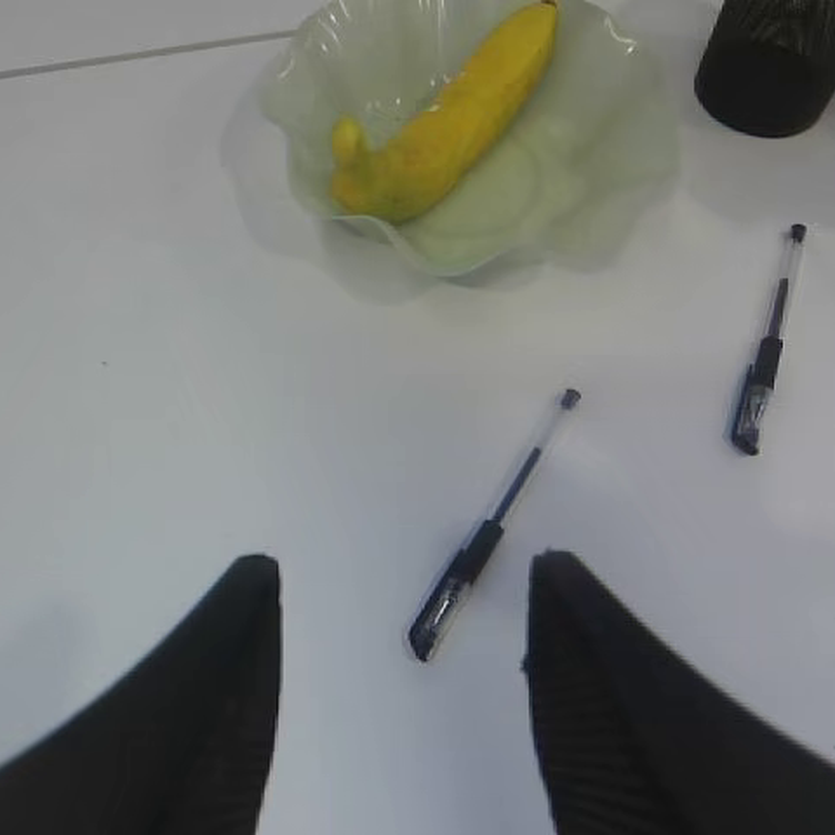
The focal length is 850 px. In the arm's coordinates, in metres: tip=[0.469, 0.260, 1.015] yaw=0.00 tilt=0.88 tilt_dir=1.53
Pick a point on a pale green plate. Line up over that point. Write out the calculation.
Pale green plate: pixel (567, 178)
Spot straight below the gripper: (367, 783)
Offset right in the picture ≈ 0.109 m
Offset up in the picture ≈ 0.315 m
Picture right, in the arm's axes = (cos(yaw), sin(yaw)) = (cos(0.00), sin(0.00)) = (1.000, 0.000)
Picture up, in the arm's axes = (-sin(yaw), cos(yaw)) = (0.000, 1.000)
Move = offset right × picture right + offset up × picture up = 0.109 × (1.000, 0.000) + 0.315 × (0.000, 1.000) = (0.109, 0.315) m
Target = tip + move = (0.469, 0.260) + (0.109, 0.315) = (0.578, 0.575) m
Distance to move = √(0.109² + 0.315²) = 0.333 m
Lined up before the move (within 0.02 m)? 0.333 ≥ 0.02, so no
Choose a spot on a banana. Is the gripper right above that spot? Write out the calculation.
Banana: pixel (390, 183)
Spot straight below the gripper: (367, 783)
Offset right in the picture ≈ 0.006 m
Offset up in the picture ≈ 0.268 m
Picture right, in the arm's axes = (cos(yaw), sin(yaw)) = (cos(0.00), sin(0.00)) = (1.000, 0.000)
Picture up, in the arm's axes = (-sin(yaw), cos(yaw)) = (0.000, 1.000)
Move = offset right × picture right + offset up × picture up = 0.006 × (1.000, 0.000) + 0.268 × (0.000, 1.000) = (0.006, 0.268) m
Target = tip + move = (0.469, 0.260) + (0.006, 0.268) = (0.475, 0.528) m
Distance to move = √(0.006² + 0.268²) = 0.268 m
Lined up (within 0.02 m)? 0.268 ≥ 0.02, so no
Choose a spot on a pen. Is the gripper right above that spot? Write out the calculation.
Pen: pixel (764, 369)
Spot straight below the gripper: (367, 783)
Offset right in the picture ≈ 0.192 m
Offset up in the picture ≈ 0.186 m
Picture right, in the arm's axes = (cos(yaw), sin(yaw)) = (cos(0.00), sin(0.00)) = (1.000, 0.000)
Picture up, in the arm's axes = (-sin(yaw), cos(yaw)) = (0.000, 1.000)
Move = offset right × picture right + offset up × picture up = 0.192 × (1.000, 0.000) + 0.186 × (0.000, 1.000) = (0.192, 0.186) m
Target = tip + move = (0.469, 0.260) + (0.192, 0.186) = (0.661, 0.446) m
Distance to move = √(0.192² + 0.186²) = 0.267 m
Lined up (within 0.02 m)? 0.267 ≥ 0.02, so no
